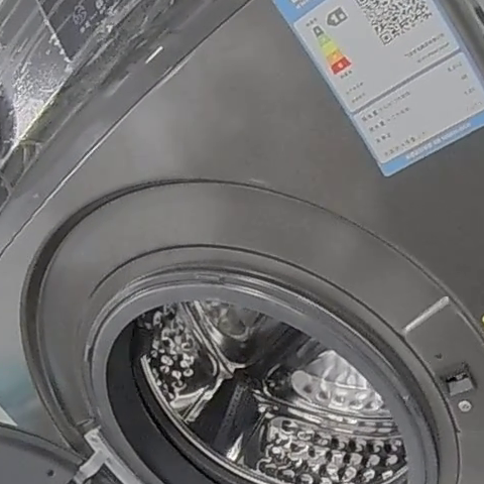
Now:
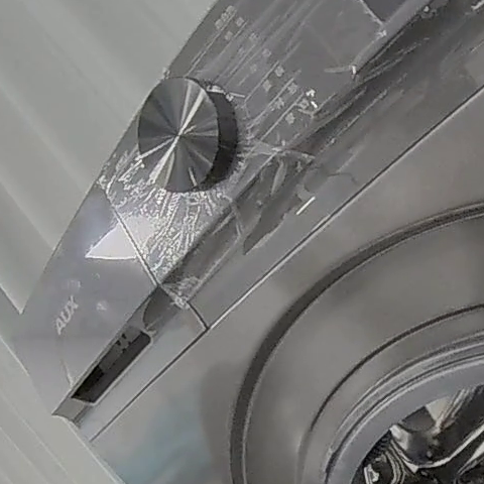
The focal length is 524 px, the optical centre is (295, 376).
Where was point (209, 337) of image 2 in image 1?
[1, 262]
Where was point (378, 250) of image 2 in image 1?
[93, 209]
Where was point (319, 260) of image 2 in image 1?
[58, 213]
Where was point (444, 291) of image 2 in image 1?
[140, 239]
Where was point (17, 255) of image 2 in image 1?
out of view
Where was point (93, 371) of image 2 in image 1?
out of view
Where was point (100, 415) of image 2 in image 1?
out of view
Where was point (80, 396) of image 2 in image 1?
out of view
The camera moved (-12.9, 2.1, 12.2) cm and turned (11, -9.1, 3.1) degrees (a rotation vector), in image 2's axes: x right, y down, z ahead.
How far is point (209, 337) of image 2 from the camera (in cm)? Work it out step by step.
In image 1: (1, 262)
Lens distortion: too large to triangulate
Depth: about 32.7 cm
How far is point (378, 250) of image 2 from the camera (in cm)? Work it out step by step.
In image 1: (93, 209)
Lens distortion: too large to triangulate
Depth: about 25.5 cm
